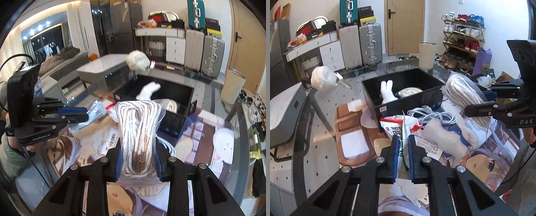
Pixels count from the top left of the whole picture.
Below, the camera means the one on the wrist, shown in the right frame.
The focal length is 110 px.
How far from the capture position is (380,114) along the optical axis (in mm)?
198

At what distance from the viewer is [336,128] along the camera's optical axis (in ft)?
0.771

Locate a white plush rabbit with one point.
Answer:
[387, 92]

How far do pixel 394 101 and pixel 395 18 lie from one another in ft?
7.582

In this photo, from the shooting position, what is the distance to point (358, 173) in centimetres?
6.5

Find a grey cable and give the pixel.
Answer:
(433,115)

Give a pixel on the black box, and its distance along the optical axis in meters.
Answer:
(404, 104), 0.216 meters

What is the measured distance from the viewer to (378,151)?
0.654 ft

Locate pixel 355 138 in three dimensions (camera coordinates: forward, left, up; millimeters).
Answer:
(218, 103, -65)

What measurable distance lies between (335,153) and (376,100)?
0.580 metres

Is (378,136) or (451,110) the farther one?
(451,110)

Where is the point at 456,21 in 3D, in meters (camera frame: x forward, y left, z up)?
(1.107, -0.765, 1.256)

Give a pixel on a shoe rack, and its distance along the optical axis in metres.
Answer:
(462, 41), 1.272 metres

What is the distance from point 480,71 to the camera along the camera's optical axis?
3.651ft

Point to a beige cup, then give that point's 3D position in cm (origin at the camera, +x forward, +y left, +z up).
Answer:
[427,55], at (44.7, -10.7, 23.4)

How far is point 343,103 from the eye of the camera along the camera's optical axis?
1.051 feet

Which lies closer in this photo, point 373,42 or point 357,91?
point 357,91

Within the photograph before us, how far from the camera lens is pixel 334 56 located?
131.6cm

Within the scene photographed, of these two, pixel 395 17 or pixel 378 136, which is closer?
pixel 378 136

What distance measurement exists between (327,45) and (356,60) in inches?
21.41

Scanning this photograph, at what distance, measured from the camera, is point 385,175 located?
0.067 meters

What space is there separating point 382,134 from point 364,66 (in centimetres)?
170.1
